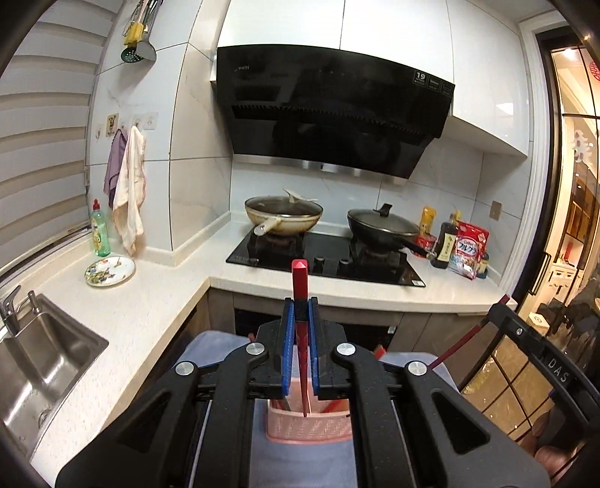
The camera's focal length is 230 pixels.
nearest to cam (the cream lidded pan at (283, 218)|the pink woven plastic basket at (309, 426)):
the pink woven plastic basket
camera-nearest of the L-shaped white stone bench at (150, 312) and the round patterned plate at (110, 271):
the L-shaped white stone bench
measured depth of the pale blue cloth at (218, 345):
50.4 cm
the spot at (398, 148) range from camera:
90.9 cm
